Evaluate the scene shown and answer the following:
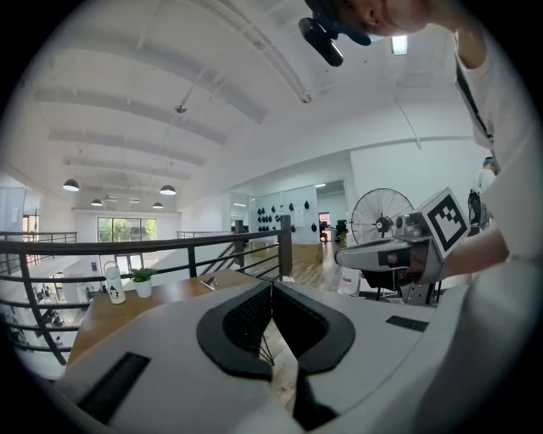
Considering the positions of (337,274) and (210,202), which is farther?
(210,202)

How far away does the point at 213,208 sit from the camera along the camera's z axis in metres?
4.120

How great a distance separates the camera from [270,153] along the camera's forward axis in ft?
8.425

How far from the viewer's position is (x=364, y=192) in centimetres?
158.5

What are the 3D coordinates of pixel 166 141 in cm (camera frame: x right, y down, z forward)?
(-327.1, -239.6, 294.9)

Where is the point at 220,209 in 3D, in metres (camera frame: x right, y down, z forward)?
(-1.687, -0.272, 3.974)

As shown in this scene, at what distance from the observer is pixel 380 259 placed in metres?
0.128

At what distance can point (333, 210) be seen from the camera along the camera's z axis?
19.575 feet

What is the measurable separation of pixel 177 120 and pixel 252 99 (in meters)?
2.031

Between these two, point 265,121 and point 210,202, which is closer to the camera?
point 265,121

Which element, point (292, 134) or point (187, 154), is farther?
point (187, 154)

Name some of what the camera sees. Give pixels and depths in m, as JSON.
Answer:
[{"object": "clip", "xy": [208, 282], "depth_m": 0.779}]

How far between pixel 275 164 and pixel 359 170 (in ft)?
5.066

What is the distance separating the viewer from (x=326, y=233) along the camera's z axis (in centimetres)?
636.6

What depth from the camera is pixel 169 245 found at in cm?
83.8

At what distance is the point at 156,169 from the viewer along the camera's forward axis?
3975mm

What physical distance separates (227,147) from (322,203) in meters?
4.981

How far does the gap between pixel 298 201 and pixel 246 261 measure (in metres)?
2.668
